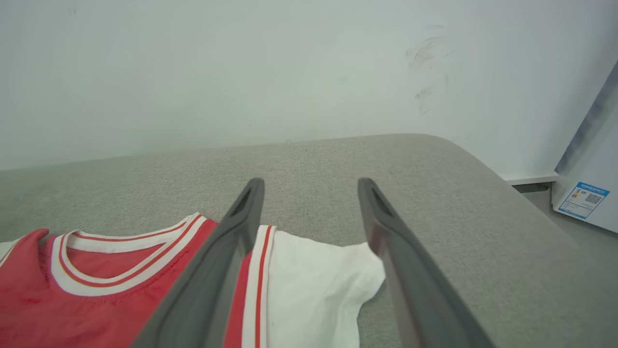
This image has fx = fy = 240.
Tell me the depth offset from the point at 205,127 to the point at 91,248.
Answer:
-0.350m
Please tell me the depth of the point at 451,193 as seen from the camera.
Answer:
0.295m
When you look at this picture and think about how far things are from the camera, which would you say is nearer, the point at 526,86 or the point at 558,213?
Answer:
the point at 526,86
